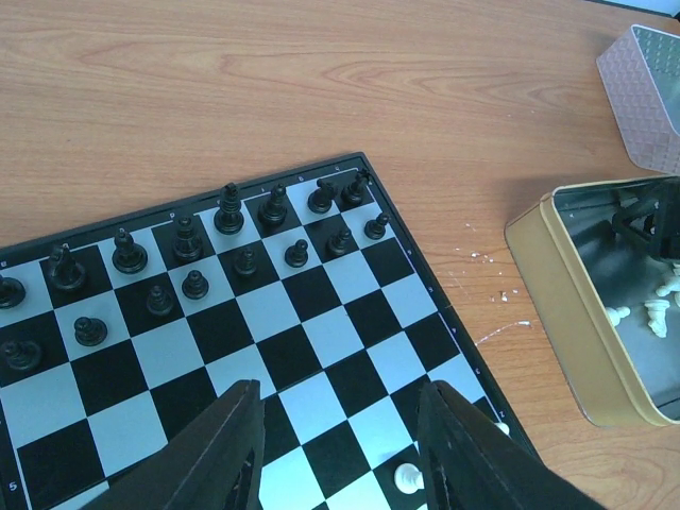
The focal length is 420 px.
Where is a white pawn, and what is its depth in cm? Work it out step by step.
Position in the image: (657, 307)
Edges: (657, 300), (657, 335)
Size in the image = 335 - 300 = 35 px
True size ~ 3.1 cm
Depth = focal length * true size / size in the image = 420 * 3.1 / 35 = 37.2 cm
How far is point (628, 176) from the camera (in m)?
0.447
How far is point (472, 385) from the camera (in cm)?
28.1
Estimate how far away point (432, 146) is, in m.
0.383
